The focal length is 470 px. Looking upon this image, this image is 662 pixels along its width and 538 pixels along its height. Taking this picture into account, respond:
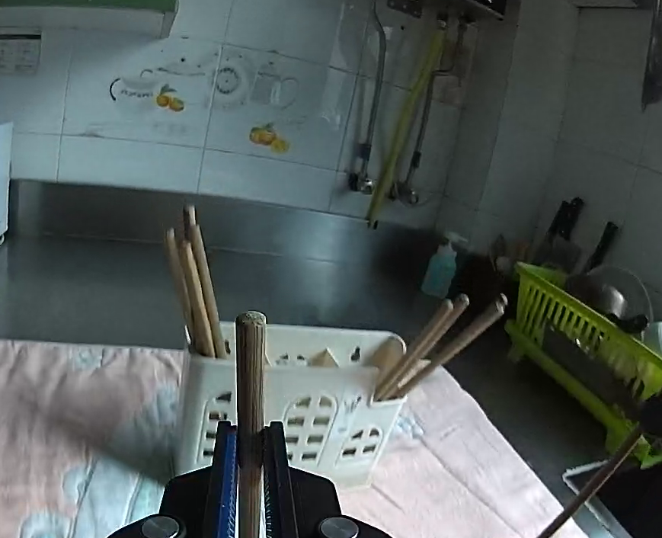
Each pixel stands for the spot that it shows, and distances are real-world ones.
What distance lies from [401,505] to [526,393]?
453mm

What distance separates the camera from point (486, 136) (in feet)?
3.74

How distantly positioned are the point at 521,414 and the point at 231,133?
840 millimetres

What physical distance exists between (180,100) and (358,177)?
0.47 metres

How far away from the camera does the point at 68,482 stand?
32.4 cm

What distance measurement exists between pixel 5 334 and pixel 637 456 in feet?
3.27

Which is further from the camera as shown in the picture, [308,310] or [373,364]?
[308,310]

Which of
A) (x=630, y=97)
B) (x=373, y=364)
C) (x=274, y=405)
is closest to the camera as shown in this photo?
(x=274, y=405)

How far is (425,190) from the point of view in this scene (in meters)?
1.26

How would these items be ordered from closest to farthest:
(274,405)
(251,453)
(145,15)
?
(251,453) < (274,405) < (145,15)

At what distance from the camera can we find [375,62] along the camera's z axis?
3.605 feet

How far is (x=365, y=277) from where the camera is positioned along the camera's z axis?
117.3cm

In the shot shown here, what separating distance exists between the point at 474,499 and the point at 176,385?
36.0 centimetres

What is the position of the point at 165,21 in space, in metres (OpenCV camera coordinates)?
(-0.270, -0.446, 0.712)

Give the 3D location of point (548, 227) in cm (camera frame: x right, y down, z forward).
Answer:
(60.6, -12.4, 120.1)

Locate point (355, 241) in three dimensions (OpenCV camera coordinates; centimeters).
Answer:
(6.5, -7.3, 123.4)

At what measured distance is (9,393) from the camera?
0.40 meters

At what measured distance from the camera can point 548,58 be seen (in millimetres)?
1082

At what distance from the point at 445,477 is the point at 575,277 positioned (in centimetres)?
59.1

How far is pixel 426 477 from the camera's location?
0.47 meters

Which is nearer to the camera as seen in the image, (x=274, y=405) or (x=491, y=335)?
(x=274, y=405)

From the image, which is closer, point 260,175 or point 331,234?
point 260,175

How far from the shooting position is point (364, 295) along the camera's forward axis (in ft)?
3.39
